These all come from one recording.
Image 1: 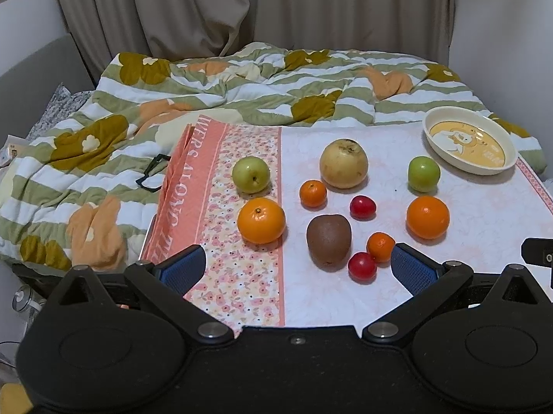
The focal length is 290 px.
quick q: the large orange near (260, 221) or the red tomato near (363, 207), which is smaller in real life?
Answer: The red tomato
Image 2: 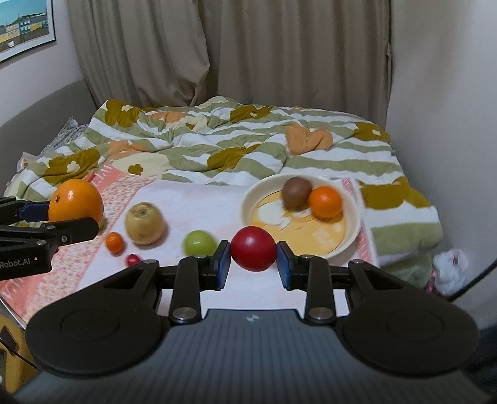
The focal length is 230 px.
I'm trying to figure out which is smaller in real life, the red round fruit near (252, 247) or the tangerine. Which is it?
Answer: The red round fruit
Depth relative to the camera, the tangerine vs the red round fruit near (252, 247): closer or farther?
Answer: Farther
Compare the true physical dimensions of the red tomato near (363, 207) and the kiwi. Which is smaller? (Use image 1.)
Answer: The red tomato
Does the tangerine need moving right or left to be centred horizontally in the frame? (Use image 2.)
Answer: Left
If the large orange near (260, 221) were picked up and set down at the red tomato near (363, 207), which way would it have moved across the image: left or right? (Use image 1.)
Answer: Right
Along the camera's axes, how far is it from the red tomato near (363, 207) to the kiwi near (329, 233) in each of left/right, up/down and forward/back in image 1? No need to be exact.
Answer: Left: 49 millimetres / down: 25 millimetres / back: 45 millimetres
